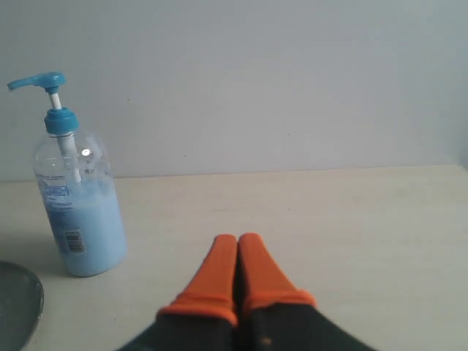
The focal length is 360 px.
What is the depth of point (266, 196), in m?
0.65
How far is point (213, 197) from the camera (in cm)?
66.3
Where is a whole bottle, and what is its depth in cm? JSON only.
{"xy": [77, 212], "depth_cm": 45.0}
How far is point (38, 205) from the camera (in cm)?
67.7
